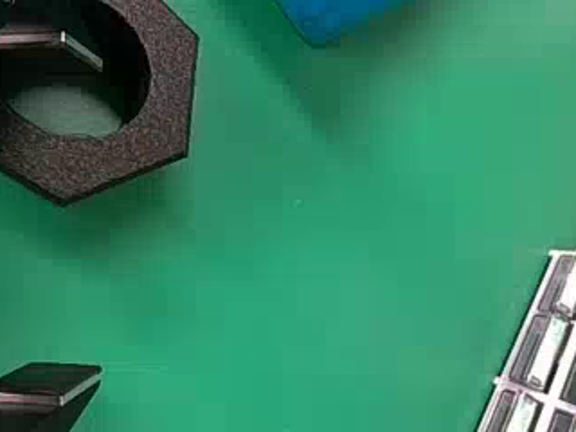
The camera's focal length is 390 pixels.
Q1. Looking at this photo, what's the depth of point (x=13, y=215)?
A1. approximately 16.4 cm

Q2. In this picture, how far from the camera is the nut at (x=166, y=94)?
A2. approximately 14.9 cm

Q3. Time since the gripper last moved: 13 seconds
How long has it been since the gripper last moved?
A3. 13 seconds

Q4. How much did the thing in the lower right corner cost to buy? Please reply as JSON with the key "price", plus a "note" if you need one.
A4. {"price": null, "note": "The photo can't show what it cost."}

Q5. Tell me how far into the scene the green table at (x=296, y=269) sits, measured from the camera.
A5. approximately 24.4 cm

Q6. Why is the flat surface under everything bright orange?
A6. It's green, not orange.

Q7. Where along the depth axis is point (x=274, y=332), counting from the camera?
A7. approximately 23.6 cm

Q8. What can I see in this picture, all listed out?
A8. There is a dark speckled hexagonal piece with a round hole, part of a blue object, a pale grid-like item with compartments, and two dark gripper fingers, all over a green surface.

